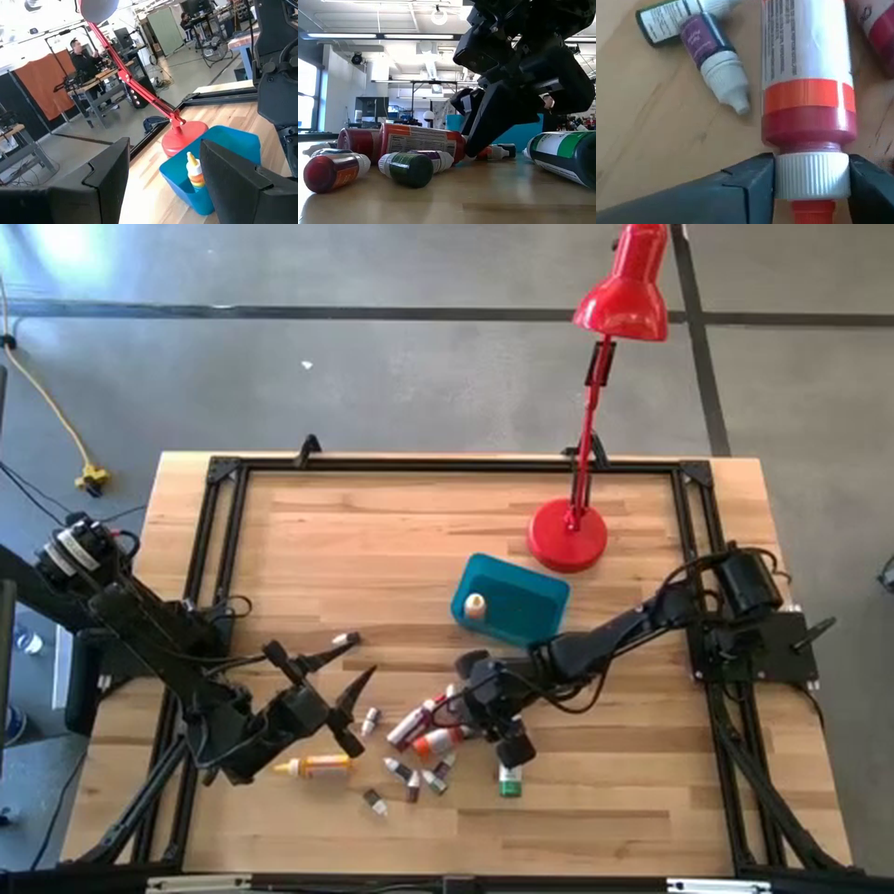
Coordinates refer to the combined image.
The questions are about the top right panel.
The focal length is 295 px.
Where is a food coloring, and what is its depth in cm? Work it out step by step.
Pixel: (806, 52)
Opposite edges: (763, 115), (856, 114)
Size in pixels = sqrt((856 - 763)^2 + (115 - 114)^2) = 93 px
Actual size: about 3.2 cm
Depth = focal length * actual size / size in pixels = 295 * 3.2 / 93 = 10.2 cm
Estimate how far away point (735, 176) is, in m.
0.084
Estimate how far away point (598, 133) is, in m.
0.131
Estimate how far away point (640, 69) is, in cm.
14.2
